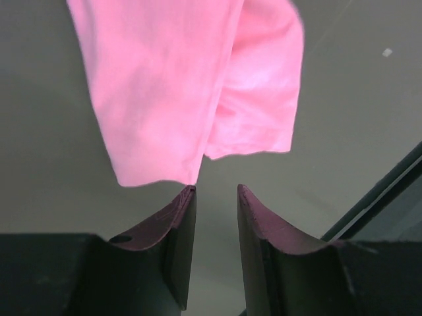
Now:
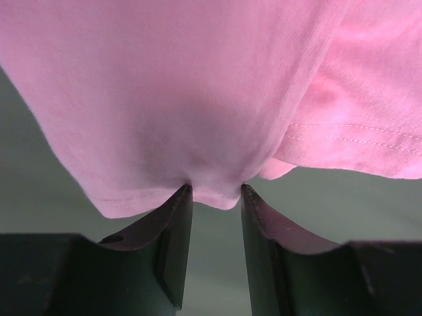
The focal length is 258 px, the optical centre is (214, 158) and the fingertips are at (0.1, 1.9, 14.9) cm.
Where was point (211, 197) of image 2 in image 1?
[183, 175]
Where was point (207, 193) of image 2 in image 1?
[180, 171]
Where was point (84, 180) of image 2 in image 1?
[111, 151]
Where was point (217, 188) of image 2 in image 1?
[187, 168]
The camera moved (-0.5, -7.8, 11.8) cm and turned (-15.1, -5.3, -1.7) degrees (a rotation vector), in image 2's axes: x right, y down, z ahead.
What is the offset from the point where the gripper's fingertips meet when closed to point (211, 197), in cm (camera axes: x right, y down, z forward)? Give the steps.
Same point in image 1: (183, 175)
Lens distortion: small
Without the rotation = (183, 175) rotated by (15.1, 5.3, 1.7) degrees = (207, 106)
Disparity in y = 106 - 197 = -91 px
Pixels from centre = 106 - 158 = -52 px
Depth = (focal length × move down - pixels from centre × move ahead) / disparity = (258 × (-7.8) - (-52) × 11.8) / (-91) = (-2012.4 - (-613.6)) / (-91) = -1398.8 / (-91) = 15.4 cm
Right of the camera = (x - centre x) × depth / focal length = (211 - 214) × 15.4 / 258 = -0.2 cm
Down from the camera = (y - centre y) × depth / focal length = (197 - 158) × 15.4 / 258 = 2.3 cm
Offset = (right, down, depth) - fingertips = (-0.2, 2.3, 15.4) - (0.1, 1.9, 14.9) = (-0.3, 0.4, 0.5) cm
Between the fingers? yes
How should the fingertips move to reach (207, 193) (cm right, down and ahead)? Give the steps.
Same point in image 1: (180, 171)
Lens distortion: small
Without the rotation = (180, 171) rotated by (15.1, 5.3, 1.7) degrees = (204, 102)
Disparity in y = 102 - 193 = -91 px
Pixels from centre = 102 - 158 = -56 px
Depth = (focal length × move down - pixels from centre × move ahead) / disparity = (258 × (-7.8) - (-56) × 11.8) / (-91) = (-2012.4 - (-660.8)) / (-91) = -1351.6 / (-91) = 14.9 cm
Right of the camera = (x - centre x) × depth / focal length = (207 - 214) × 14.9 / 258 = -0.4 cm
Down from the camera = (y - centre y) × depth / focal length = (193 - 158) × 14.9 / 258 = 2.0 cm
Offset = (right, down, depth) - fingertips = (-0.4, 2.0, 14.9) - (0.1, 1.9, 14.9) = (-0.5, 0.1, 0.0) cm
Between the fingers? yes
